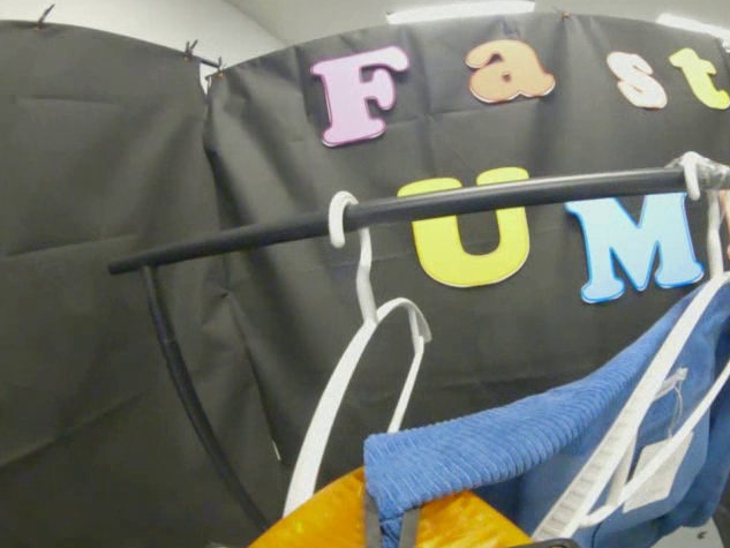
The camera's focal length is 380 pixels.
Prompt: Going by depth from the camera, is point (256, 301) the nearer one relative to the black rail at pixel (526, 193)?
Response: nope

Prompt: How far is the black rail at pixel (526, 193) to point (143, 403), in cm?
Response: 81.9

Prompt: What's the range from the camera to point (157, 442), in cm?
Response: 63.7

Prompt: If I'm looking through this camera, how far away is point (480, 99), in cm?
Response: 85.5

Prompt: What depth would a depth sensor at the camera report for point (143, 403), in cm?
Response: 64.6

